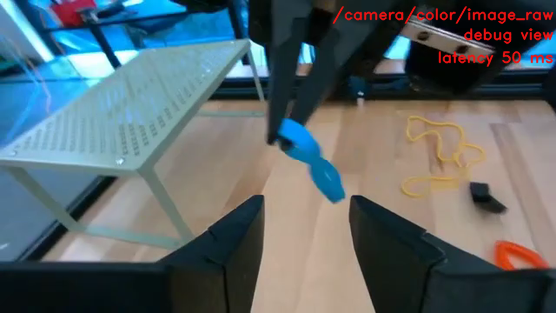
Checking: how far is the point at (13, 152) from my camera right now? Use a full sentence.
The estimated depth of the point at (13, 152) from the camera is 33.9 cm.

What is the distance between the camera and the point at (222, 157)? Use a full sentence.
The point at (222, 157) appears at a camera distance of 50.6 cm.

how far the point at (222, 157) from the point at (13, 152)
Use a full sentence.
The 3D distance between the point at (222, 157) and the point at (13, 152) comes to 27.7 cm.

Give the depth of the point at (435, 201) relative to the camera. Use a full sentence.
The camera is separated from the point at (435, 201) by 36.0 cm.

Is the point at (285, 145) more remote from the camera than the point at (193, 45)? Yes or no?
No

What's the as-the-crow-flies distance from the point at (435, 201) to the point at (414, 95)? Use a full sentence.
Measured point to point, the point at (435, 201) and the point at (414, 95) are 24.3 cm apart.

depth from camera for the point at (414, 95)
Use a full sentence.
The point at (414, 95) lies at roughly 52.2 cm from the camera.

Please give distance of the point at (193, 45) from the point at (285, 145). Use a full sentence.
The point at (193, 45) and the point at (285, 145) are 48.2 cm apart.

